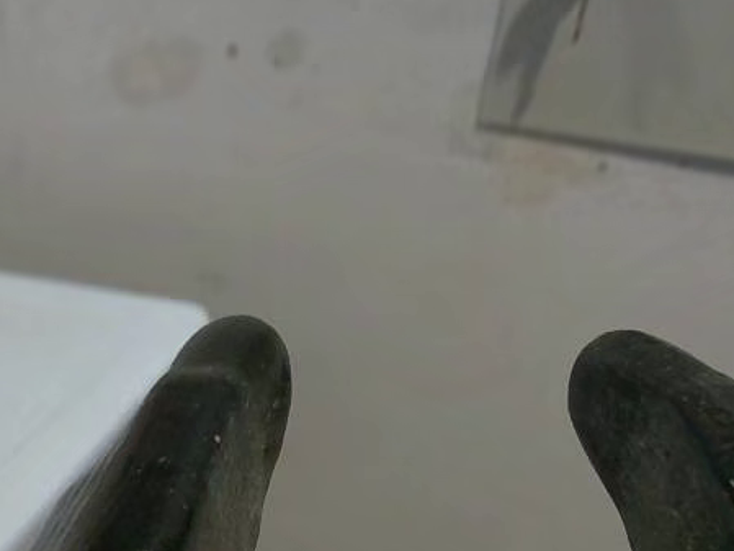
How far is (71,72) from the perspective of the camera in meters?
0.548

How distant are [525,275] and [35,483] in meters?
0.370

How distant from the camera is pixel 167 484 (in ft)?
0.201

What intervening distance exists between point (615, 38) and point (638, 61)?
0.022 m

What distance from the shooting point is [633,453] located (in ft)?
0.274

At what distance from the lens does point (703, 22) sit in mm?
431

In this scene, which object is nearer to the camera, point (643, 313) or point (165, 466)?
point (165, 466)

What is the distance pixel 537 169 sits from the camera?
0.494 metres

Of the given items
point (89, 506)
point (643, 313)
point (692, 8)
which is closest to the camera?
point (89, 506)

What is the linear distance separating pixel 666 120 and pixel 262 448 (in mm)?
453

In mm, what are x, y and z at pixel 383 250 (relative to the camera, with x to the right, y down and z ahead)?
(14, -20, 549)

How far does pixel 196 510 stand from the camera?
0.199 feet

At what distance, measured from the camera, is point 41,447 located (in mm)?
324

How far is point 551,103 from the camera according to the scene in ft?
1.552

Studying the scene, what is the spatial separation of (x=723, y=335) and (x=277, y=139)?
1.254 ft

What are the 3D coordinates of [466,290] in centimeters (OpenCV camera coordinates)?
(8.2, 1.2, 54.7)

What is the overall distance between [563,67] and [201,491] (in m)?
0.457

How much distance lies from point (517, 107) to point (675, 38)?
0.110m

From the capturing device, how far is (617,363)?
90 mm

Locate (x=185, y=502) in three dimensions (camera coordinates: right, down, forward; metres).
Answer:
(-0.016, 0.021, 0.060)

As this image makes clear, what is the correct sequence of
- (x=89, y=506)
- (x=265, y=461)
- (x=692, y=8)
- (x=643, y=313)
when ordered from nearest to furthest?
(x=89, y=506) → (x=265, y=461) → (x=692, y=8) → (x=643, y=313)

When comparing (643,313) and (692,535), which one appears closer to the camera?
(692,535)

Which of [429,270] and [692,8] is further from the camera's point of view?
[429,270]
